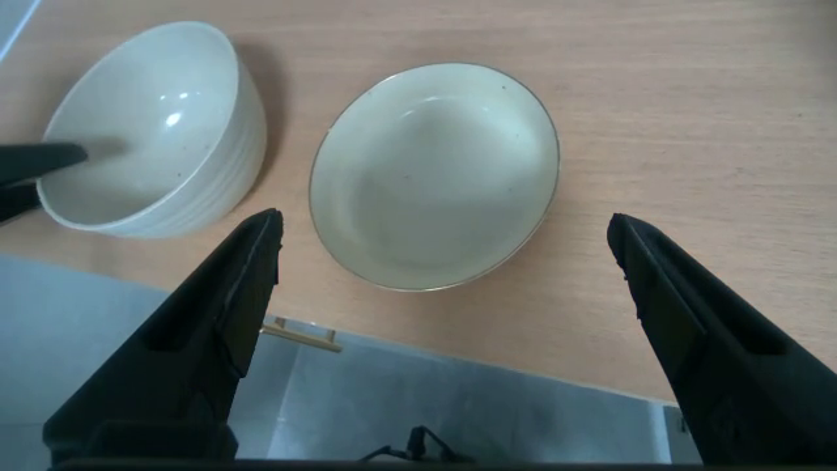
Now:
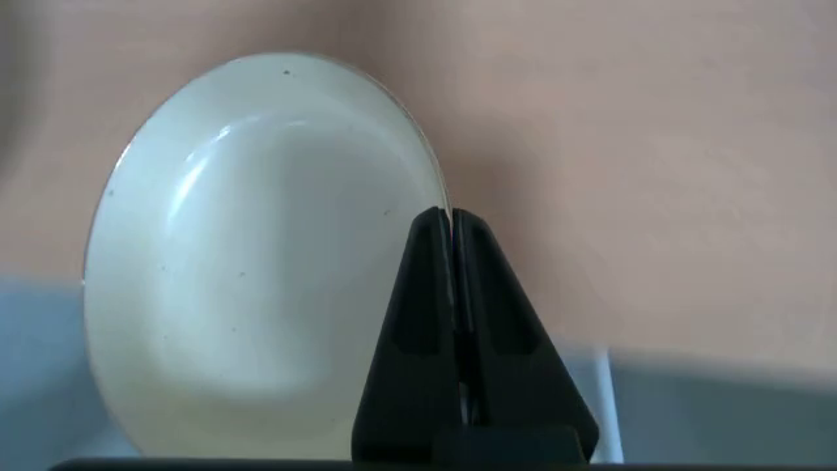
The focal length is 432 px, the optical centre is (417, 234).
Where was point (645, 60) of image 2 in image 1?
[709, 171]
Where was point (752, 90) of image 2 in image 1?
[809, 203]
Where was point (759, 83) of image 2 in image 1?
[815, 197]
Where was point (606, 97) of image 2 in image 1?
[673, 198]
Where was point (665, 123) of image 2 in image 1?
[726, 224]
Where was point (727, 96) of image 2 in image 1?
[785, 205]
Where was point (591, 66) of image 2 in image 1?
[660, 171]
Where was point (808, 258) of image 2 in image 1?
out of view
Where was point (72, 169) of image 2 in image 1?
[226, 216]
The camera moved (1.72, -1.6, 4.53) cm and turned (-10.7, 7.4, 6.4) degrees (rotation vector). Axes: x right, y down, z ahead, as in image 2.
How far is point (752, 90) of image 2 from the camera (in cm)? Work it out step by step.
Match in image 1: (809, 203)
Lens distortion: small
Without the rotation = (809, 203) rotated by (10.7, -7.4, -6.4) degrees = (720, 89)
Shift in x = 720 - 752 = -32 px
Pixels from centre = 720 - 417 = 303 px
Depth = (focal length * move right - pixels from centre * move ahead) / shift = (432 * 1.72 - 303 * 4.53) / (-32) = (743.04 - 1372.59) / (-32) = -629.55 / (-32) = 19.7 cm
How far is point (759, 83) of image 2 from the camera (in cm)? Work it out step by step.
Match in image 1: (815, 197)
Lens distortion: small
Without the rotation = (815, 197) rotated by (10.7, -7.4, -6.4) degrees = (726, 82)
Shift in x = 726 - 759 = -33 px
Pixels from centre = 726 - 417 = 309 px
Depth = (focal length * move right - pixels from centre * move ahead) / shift = (432 * 1.72 - 309 * 4.53) / (-33) = (743.04 - 1399.77) / (-33) = -656.73 / (-33) = 19.9 cm
